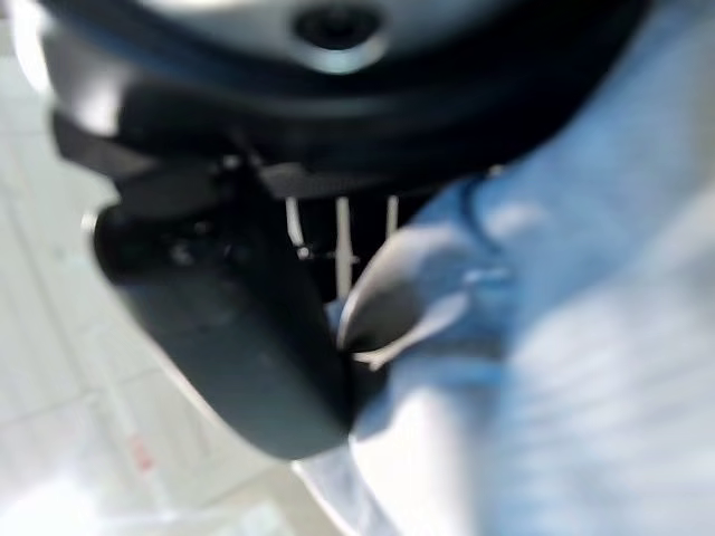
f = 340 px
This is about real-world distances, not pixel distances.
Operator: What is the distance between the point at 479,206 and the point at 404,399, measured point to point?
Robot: Approximately 4.5 cm
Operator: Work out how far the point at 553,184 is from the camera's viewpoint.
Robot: Approximately 6.5 cm
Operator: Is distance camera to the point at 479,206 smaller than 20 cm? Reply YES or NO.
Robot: YES
